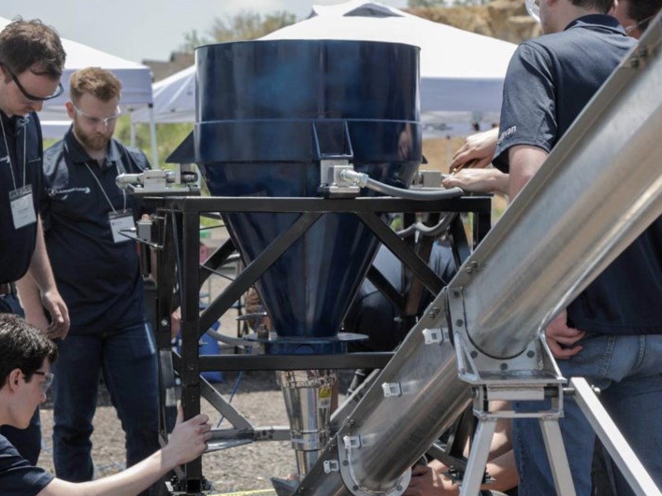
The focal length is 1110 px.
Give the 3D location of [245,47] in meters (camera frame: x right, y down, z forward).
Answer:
(-0.25, -0.59, 3.24)

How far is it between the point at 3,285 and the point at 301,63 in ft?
4.87

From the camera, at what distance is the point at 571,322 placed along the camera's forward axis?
2806mm

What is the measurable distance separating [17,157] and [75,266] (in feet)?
3.53

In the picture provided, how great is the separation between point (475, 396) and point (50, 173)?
3.19 m

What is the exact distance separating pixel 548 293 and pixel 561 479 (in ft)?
1.29

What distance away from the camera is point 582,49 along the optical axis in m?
2.79

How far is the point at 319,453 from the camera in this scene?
3.48 meters

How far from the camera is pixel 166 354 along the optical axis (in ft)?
12.4

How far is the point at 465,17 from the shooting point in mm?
41988

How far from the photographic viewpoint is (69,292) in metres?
4.95

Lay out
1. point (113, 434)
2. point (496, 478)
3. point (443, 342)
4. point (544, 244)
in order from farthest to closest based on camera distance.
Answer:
point (113, 434) > point (496, 478) > point (443, 342) > point (544, 244)

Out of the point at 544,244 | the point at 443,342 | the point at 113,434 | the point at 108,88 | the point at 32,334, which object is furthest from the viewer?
the point at 113,434

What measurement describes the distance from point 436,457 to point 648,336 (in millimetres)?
875

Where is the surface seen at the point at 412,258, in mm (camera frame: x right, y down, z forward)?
(239, 30, 3264)

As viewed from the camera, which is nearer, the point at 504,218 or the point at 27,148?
the point at 504,218

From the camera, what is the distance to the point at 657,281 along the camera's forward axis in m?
2.87

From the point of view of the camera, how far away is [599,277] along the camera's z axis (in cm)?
281

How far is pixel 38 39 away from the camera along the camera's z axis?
148 inches

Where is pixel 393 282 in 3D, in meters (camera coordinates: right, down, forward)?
(0.26, 0.15, 4.71)

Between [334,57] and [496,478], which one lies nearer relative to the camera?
[334,57]

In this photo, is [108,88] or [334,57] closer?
[334,57]

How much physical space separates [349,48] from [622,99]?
1.46m
